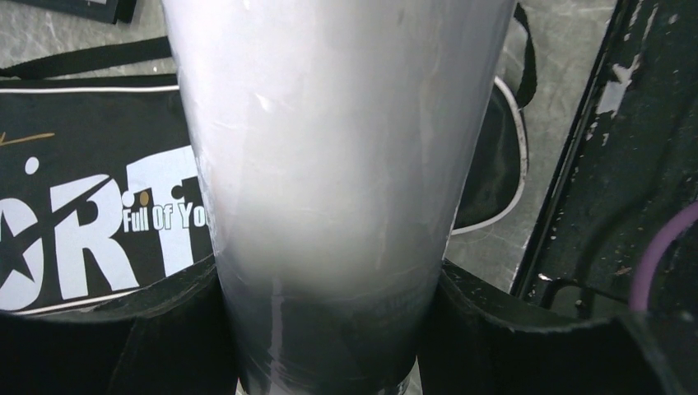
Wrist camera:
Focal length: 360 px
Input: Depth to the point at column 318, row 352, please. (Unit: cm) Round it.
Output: roughly 8 centimeters
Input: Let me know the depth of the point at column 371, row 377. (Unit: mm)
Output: roughly 91 millimeters
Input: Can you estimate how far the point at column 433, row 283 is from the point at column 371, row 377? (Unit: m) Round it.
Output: roughly 0.03 meters
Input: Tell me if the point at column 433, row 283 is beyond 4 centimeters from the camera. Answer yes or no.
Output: yes
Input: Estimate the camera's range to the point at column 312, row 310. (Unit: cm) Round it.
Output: roughly 7 centimeters
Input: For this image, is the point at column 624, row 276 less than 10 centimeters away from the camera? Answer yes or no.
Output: no
